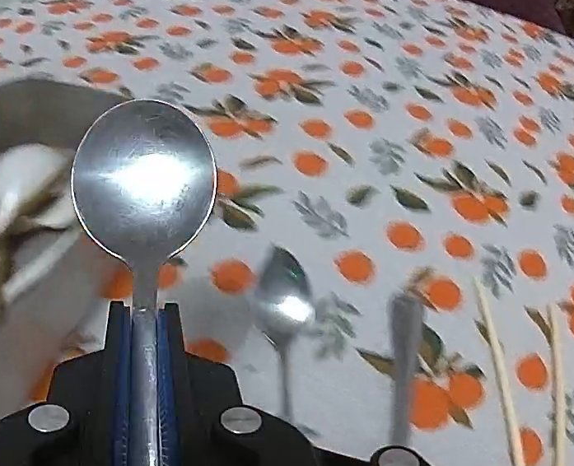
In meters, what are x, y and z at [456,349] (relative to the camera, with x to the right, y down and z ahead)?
(0.089, 0.059, 0.246)

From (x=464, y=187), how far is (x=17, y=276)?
0.281 metres

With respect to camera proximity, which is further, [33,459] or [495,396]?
[495,396]

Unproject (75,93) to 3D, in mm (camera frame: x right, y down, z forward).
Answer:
(-123, -83, 274)

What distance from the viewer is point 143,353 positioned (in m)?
0.101

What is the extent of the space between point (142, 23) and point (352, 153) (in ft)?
0.841

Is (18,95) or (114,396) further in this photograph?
(18,95)

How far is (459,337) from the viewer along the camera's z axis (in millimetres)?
251

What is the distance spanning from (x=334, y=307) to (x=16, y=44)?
38.2cm

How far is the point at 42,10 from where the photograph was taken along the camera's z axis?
18.09 inches

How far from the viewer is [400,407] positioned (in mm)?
222

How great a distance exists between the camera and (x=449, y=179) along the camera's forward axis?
13.15 inches

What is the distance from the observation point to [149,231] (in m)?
0.137

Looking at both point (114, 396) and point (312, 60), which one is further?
point (312, 60)

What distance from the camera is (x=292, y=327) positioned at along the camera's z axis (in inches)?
9.61

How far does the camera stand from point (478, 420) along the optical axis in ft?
0.725

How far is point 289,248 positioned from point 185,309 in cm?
6.7
